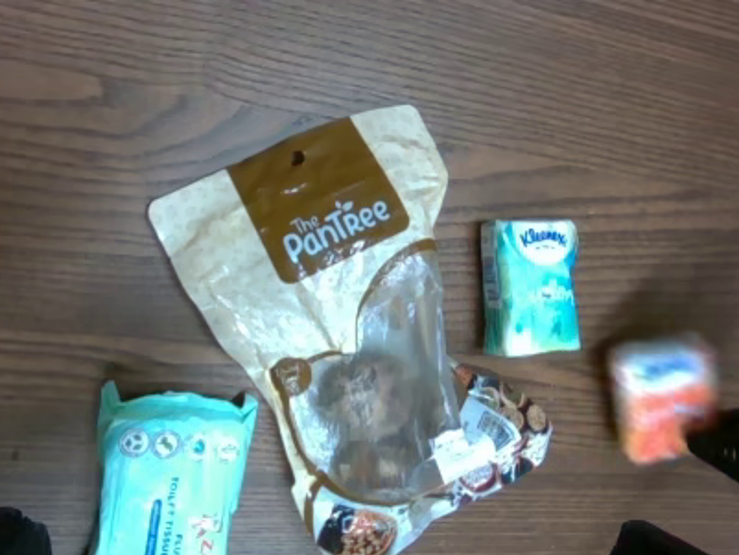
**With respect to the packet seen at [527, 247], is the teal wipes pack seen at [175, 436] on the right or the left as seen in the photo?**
left

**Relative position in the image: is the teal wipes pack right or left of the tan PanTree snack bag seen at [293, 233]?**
left

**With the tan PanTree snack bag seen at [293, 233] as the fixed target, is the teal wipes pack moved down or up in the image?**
up

